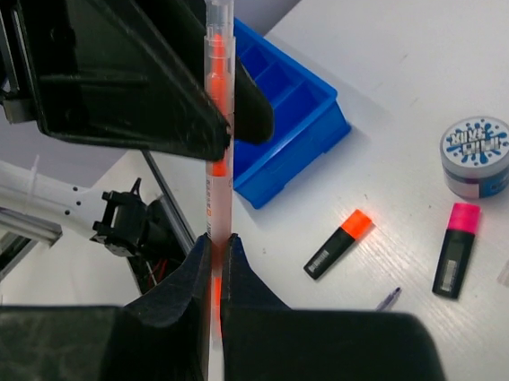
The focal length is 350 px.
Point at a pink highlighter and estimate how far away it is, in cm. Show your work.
Position in the image: (464, 219)
Opposite edges: (444, 296), (468, 204)
Size in pixels = sqrt((468 - 444)^2 + (296 - 204)^2) = 95 px
Physical size: about 10.4 cm
Depth = focal length * physical size / size in pixels = 350 * 10.4 / 95 = 38.3 cm
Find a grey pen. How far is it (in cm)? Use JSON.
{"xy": [386, 304], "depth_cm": 39.6}
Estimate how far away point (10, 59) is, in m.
0.140
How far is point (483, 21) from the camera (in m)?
0.482
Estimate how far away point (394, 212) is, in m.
0.438
